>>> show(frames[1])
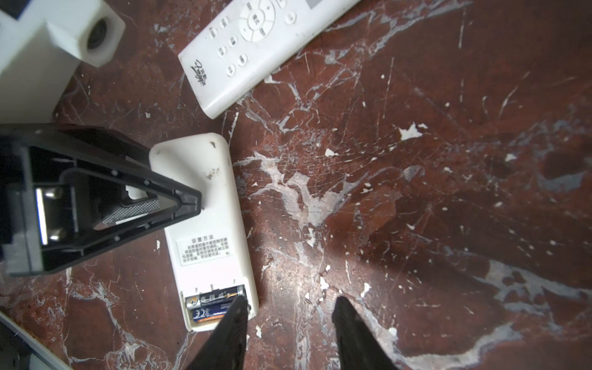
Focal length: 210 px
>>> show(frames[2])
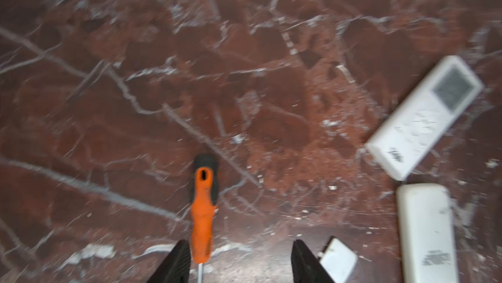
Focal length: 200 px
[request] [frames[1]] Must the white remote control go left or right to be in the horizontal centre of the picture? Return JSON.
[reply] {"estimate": "right"}
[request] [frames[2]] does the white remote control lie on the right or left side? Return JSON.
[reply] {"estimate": "right"}
